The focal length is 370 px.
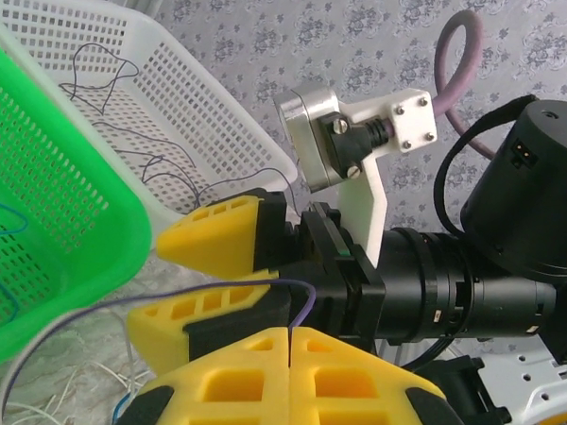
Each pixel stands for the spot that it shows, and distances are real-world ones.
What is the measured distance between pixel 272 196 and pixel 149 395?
162 mm

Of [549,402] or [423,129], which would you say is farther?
[549,402]

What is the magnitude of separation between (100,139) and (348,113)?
0.830 feet

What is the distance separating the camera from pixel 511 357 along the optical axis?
342 millimetres

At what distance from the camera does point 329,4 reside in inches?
23.51

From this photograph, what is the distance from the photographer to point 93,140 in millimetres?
310

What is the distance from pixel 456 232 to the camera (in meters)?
0.191

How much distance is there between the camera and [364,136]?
0.456 ft

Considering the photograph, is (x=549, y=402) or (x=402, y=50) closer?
(x=549, y=402)

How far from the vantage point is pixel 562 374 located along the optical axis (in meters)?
0.324

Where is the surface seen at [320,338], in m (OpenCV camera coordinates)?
(0.008, 0.028, 0.082)

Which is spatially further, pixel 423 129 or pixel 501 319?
pixel 501 319

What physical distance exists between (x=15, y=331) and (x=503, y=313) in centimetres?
25.1

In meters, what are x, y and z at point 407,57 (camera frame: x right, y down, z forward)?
(0.195, -0.244, 0.577)

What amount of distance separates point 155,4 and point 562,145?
0.779 m

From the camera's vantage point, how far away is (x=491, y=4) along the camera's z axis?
1.686ft

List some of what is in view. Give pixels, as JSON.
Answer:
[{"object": "dark cable", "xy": [213, 285]}]

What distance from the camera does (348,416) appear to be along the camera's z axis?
5.8 cm
